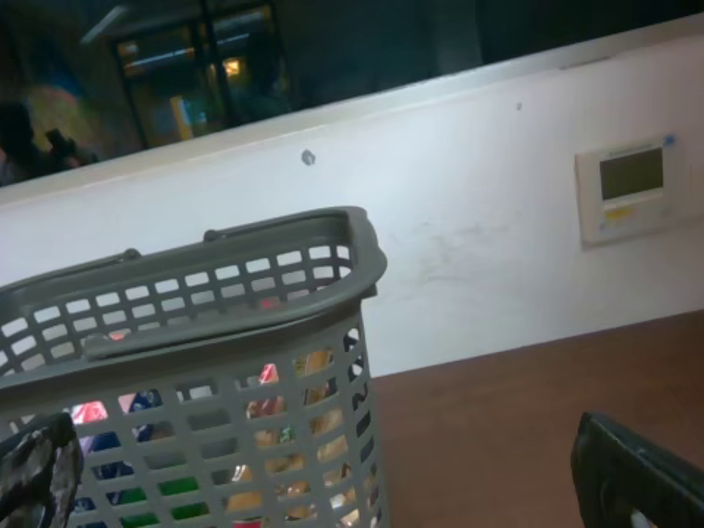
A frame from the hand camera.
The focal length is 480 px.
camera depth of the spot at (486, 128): 0.617 metres
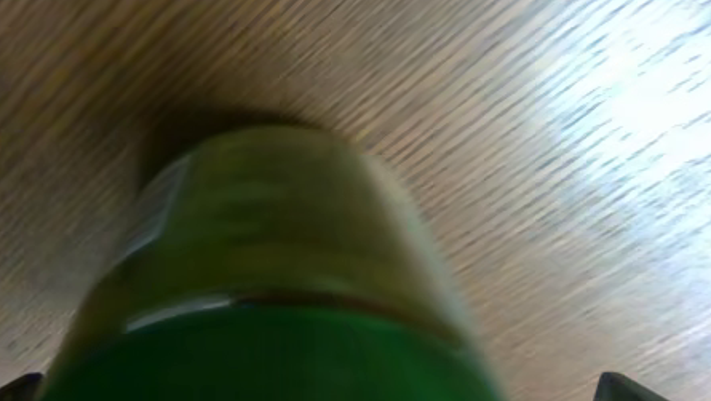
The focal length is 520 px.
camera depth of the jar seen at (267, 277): 0.059 metres
